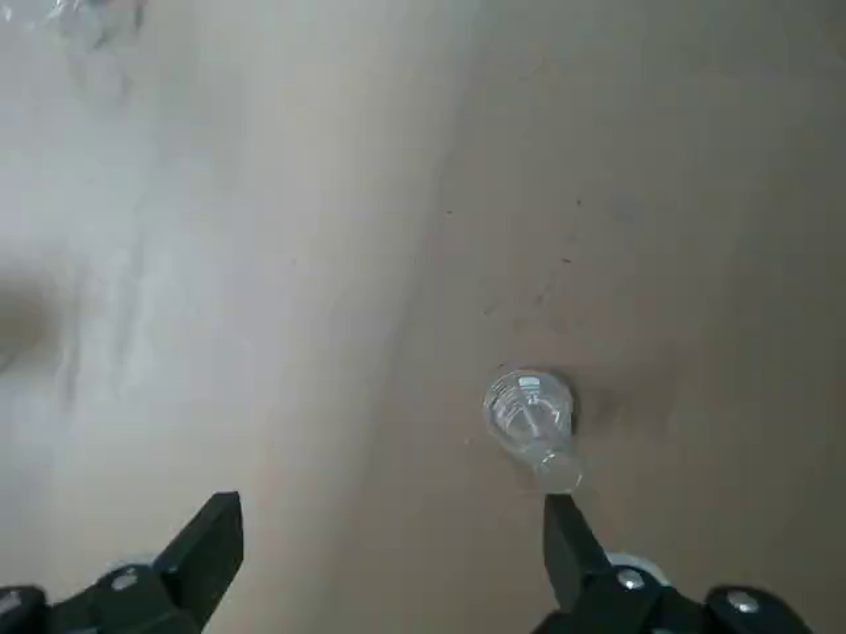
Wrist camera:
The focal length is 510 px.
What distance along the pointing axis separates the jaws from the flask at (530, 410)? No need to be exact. 35 centimeters forward.
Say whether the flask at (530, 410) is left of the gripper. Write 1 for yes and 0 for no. 0
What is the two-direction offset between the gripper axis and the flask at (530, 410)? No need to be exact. 11 centimeters right / 8 centimeters down.
